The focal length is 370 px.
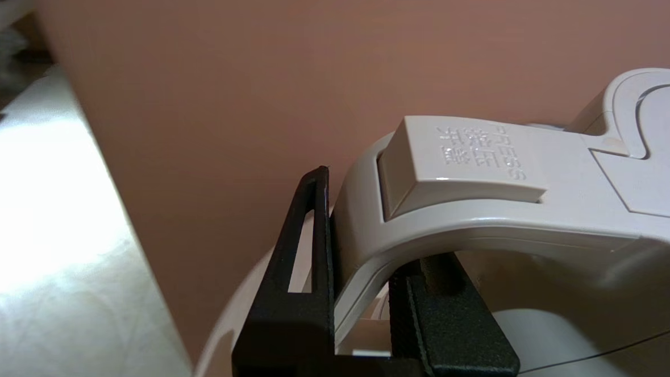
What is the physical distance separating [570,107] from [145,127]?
1.654ft

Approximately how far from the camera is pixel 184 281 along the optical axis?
0.604m

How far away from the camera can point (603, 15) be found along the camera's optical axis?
0.390m

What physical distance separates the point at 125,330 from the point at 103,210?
25.50 inches

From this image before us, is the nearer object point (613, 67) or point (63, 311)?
point (613, 67)

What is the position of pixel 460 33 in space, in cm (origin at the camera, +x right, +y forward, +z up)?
(12.7, 38.4, 15.7)

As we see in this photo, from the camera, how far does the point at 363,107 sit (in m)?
0.428

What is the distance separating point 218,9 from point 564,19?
0.345 meters

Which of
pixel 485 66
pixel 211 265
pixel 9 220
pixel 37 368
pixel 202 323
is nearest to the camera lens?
pixel 485 66

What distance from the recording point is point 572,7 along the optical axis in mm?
381

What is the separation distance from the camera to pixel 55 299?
4.234ft

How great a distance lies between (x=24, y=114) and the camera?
76.83 inches

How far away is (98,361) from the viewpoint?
1.145 meters

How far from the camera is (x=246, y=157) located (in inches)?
17.76

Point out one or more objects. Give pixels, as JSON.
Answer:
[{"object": "push button", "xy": [463, 166]}]

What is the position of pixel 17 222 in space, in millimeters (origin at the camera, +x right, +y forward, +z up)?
(-1361, 1533, -144)

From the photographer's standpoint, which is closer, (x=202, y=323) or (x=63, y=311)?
(x=202, y=323)

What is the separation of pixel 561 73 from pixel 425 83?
160 millimetres
